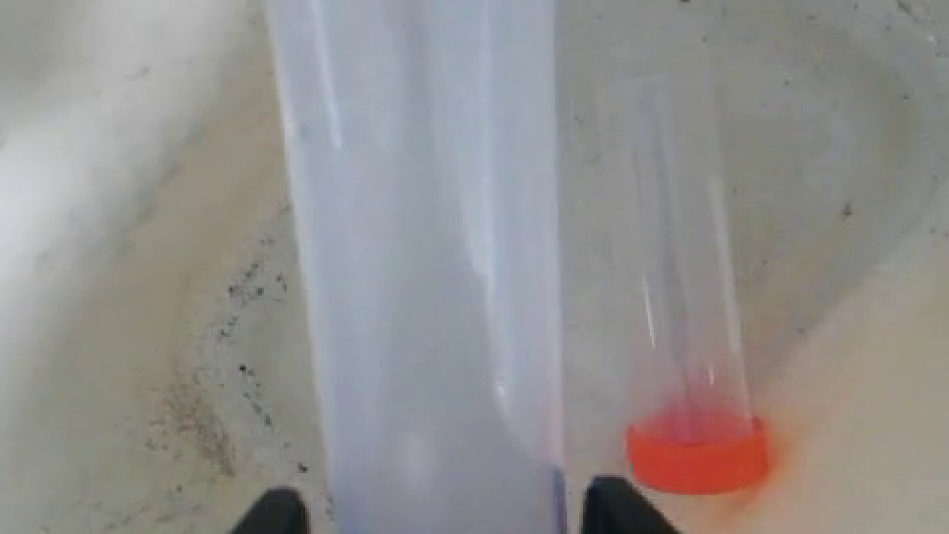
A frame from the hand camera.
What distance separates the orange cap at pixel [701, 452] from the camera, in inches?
10.2
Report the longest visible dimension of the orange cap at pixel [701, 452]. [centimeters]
3.8
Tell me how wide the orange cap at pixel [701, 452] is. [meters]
0.022
